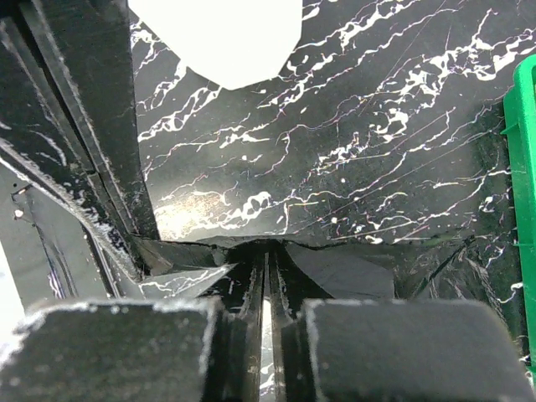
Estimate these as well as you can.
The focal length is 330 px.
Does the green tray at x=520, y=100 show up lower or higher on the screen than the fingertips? Higher
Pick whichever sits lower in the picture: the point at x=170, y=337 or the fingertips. The point at x=170, y=337
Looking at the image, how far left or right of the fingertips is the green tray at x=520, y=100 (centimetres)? Right by 24.8 centimetres
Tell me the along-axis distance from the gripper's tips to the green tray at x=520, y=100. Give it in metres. 0.201 metres
